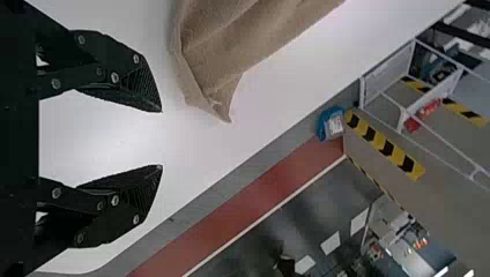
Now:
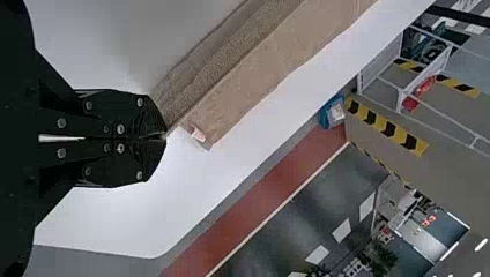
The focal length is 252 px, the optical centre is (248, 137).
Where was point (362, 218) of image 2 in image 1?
[353, 233]
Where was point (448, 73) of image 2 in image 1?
[456, 97]
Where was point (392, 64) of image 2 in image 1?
[399, 80]
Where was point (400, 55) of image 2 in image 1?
[408, 73]
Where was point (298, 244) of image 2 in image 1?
[284, 251]
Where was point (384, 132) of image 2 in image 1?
[382, 150]
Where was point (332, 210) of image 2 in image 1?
[322, 221]
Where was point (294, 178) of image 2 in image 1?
[284, 186]
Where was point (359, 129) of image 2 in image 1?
[357, 145]
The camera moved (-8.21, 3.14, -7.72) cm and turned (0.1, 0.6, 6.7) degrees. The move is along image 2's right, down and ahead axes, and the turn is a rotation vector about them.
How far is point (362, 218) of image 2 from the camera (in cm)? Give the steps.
In image 1: (353, 233)
Lens distortion: small
Without the rotation = (353, 233) rotated by (-0.1, -0.6, -6.7) degrees = (360, 220)
Parallax in x = 360 - 362 = -2 px, too small to triangulate
Estimated depth ≈ 773.0 cm
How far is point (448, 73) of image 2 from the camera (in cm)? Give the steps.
In image 1: (456, 97)
Lens distortion: small
Without the rotation = (456, 97) rotated by (-0.1, -0.6, -6.7) degrees = (446, 74)
Parallax in x = 446 - 448 = -2 px, too small to triangulate
Estimated depth ≈ 217.2 cm
